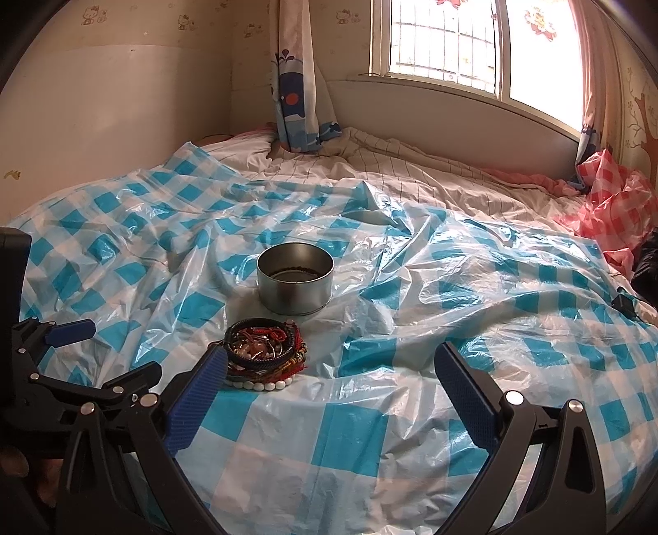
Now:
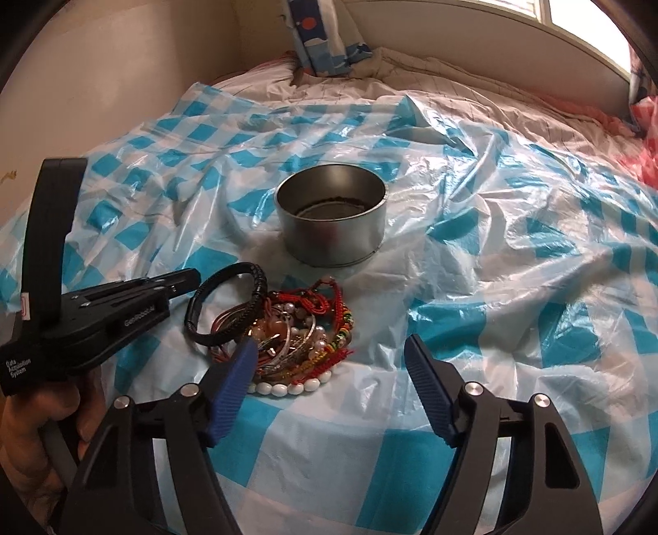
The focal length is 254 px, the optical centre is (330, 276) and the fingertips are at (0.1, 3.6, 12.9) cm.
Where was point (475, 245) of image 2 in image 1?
[395, 302]
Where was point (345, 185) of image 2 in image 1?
[304, 259]
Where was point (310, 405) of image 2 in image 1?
[279, 394]
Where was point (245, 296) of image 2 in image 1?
[231, 328]
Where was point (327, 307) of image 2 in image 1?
[289, 338]
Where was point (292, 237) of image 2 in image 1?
[265, 293]
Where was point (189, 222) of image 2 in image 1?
[187, 272]
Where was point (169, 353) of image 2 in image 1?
[175, 360]
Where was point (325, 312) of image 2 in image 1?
[288, 342]
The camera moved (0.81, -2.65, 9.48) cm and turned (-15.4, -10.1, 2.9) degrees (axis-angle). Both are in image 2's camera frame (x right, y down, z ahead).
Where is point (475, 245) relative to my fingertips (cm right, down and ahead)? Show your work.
Match in image 1: (395, 302)
Lens distortion: too large to triangulate
Depth ≈ 19.9 cm
Right of the camera ≈ 13.0 cm
Down from the camera ≈ -2.8 cm
Offset = (right, down, depth) - fingertips = (13.0, -2.8, 19.9) - (0.1, 3.6, 12.9) = (12.9, -6.4, 7.0) cm
Between the fingers? no
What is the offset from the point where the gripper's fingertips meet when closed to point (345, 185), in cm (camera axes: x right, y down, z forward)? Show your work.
Match in image 1: (304, 259)
Lens distortion: small
With the camera's turn undone = (304, 259) rotated by (15.4, 10.1, -2.9) degrees = (346, 188)
Disparity in y = 188 - 185 = 3 px, too small to triangulate
Depth ≈ 25.1 cm
Right of the camera ≈ 1.5 cm
Down from the camera ≈ -9.4 cm
Offset = (right, down, depth) - fingertips = (1.5, -9.4, 25.1) - (0.1, 3.6, 12.9) = (1.4, -13.0, 12.2) cm
Between the fingers? no
